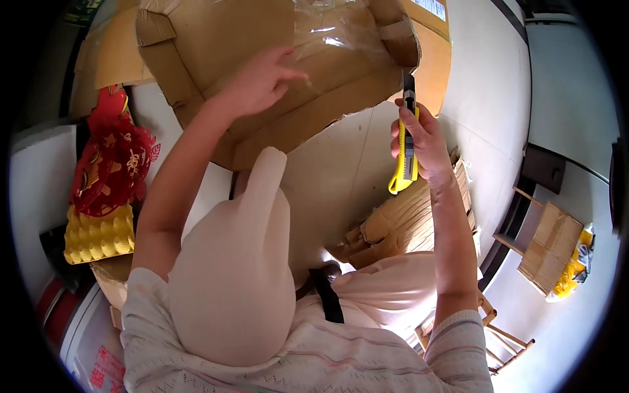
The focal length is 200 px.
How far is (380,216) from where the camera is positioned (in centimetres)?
48.9

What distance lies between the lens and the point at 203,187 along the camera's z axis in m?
0.445

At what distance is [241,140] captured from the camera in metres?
0.400

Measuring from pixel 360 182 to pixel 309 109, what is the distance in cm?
25.7

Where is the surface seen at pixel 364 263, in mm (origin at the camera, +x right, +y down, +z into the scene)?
(129, 203, 521)

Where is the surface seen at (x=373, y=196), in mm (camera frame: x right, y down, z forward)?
(157, 20, 562)

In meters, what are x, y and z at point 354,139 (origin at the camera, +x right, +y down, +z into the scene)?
(0.097, -0.132, 0.511)

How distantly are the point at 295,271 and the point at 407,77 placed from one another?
2.045 feet

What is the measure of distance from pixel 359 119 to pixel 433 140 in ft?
0.940

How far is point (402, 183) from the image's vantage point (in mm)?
310

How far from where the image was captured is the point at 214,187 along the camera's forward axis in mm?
454

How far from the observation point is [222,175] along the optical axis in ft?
1.490

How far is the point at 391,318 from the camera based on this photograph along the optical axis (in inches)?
13.91

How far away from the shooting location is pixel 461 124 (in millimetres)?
524

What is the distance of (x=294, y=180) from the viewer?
0.537m

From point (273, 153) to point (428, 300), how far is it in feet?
1.421

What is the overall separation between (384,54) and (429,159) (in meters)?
0.266
